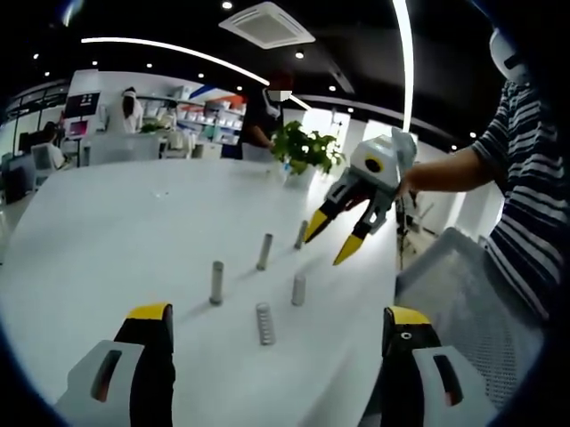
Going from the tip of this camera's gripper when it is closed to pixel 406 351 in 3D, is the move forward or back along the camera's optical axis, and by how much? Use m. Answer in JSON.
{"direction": "back", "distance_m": 0.065}

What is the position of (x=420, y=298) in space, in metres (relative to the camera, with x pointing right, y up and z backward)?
(0.258, -0.145, -0.258)

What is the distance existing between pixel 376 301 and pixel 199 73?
5.591 m

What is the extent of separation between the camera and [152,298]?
16.9 cm

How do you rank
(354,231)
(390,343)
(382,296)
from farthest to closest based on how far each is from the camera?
(382,296) → (354,231) → (390,343)

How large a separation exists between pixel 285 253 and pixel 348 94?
16.870ft

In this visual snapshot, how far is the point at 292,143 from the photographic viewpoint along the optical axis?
0.881 m

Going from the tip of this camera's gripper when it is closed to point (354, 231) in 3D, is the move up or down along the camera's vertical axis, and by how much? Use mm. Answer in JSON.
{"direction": "up", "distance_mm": 44}

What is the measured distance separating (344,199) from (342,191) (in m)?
0.012

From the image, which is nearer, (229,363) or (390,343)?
(390,343)

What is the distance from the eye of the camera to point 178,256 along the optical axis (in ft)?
0.830

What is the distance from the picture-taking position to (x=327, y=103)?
183.37 inches

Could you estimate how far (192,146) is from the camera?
2.479 metres

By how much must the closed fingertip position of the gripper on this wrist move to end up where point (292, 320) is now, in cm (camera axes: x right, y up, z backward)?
(0.9, -6.2, -8.9)

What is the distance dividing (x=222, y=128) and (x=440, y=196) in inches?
225.33

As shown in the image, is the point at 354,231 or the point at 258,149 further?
the point at 258,149

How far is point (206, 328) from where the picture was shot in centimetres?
16.3

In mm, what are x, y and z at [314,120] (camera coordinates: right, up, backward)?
(971, 2969, -4970)

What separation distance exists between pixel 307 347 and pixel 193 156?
3121mm

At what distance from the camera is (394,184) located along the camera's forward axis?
0.211 meters

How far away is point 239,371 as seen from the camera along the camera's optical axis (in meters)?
0.129

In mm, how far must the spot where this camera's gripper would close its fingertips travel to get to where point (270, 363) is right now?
87

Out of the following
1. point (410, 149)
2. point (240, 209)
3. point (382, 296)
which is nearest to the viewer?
point (410, 149)

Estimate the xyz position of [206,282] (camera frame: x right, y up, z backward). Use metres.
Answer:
(-0.100, -0.082, -0.226)

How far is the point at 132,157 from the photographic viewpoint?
2.541 ft

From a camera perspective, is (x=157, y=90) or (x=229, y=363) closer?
(x=229, y=363)

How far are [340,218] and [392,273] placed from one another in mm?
301
